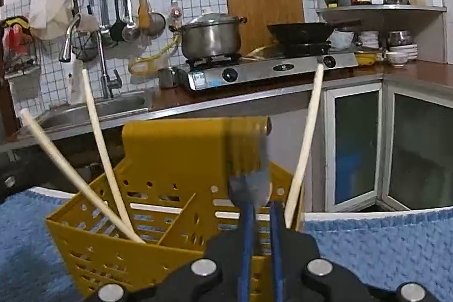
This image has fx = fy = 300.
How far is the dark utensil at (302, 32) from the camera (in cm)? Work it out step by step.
Real size ~ 26.6 cm
Edge pixels: (271, 34), (332, 32)
Size in pixels = sqrt((332 - 271)**2 + (34 - 32)**2) = 61 px
Depth = focal length * real size / size in pixels = 300 * 26.6 / 61 = 130.8 cm
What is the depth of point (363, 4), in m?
1.443
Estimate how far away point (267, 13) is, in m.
1.518
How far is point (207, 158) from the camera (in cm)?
19.2
